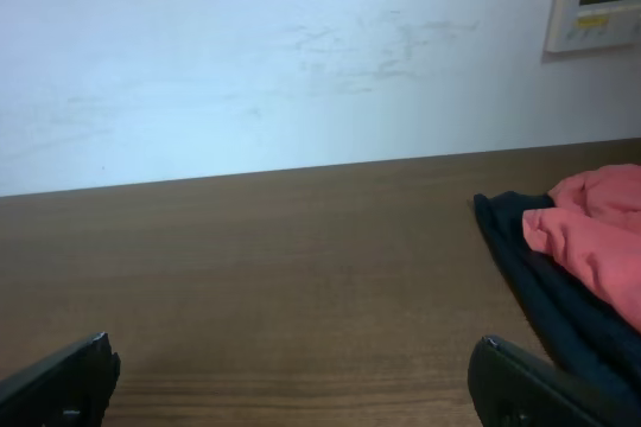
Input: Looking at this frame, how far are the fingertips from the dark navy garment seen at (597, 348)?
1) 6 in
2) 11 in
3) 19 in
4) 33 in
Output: 2
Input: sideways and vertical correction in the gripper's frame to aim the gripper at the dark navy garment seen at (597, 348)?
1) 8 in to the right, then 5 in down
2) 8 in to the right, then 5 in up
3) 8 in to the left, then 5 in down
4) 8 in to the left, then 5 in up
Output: 1
